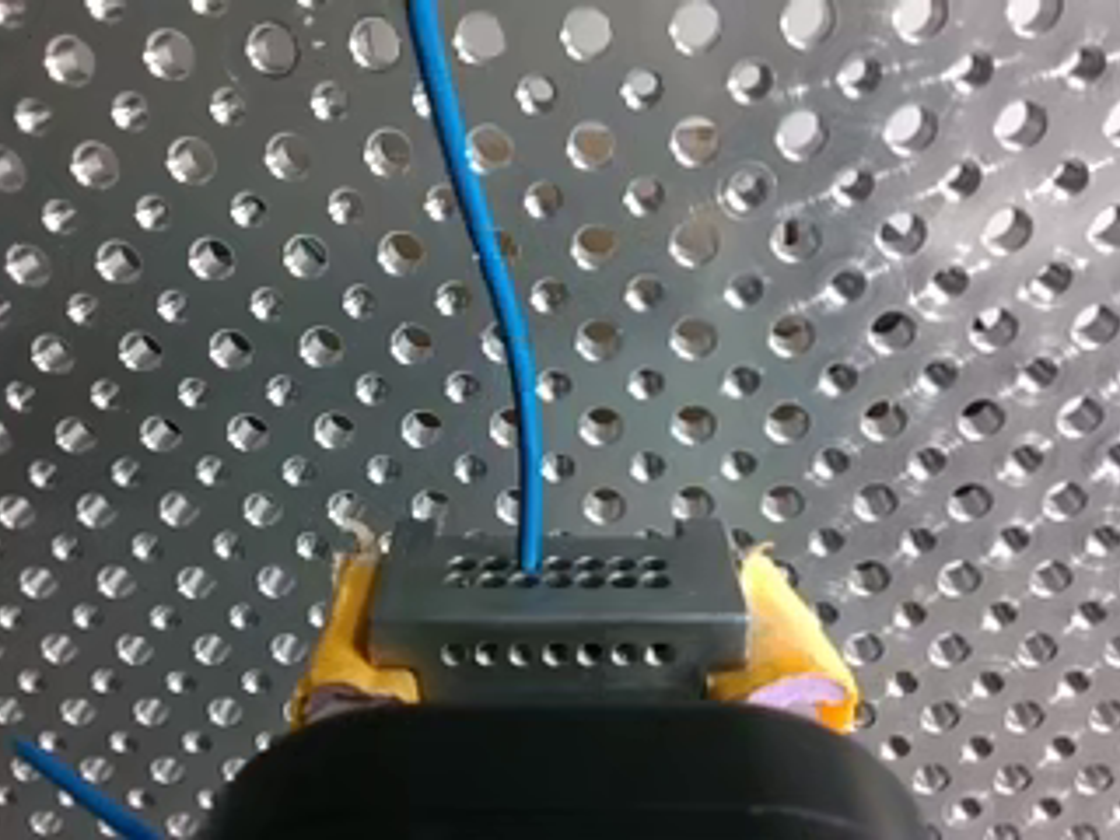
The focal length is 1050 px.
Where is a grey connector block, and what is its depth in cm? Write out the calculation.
Location: (610, 628)
Edge pixels: (372, 612), (743, 612)
Apparent size = 743 − 372 = 371 px
True size ≈ 4.0 cm
Distance = focal length × true size ÷ apparent size = 1050 × 4.0 ÷ 371 = 11.3 cm
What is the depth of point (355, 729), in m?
0.08
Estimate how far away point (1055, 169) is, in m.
0.20
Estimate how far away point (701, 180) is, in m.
0.21
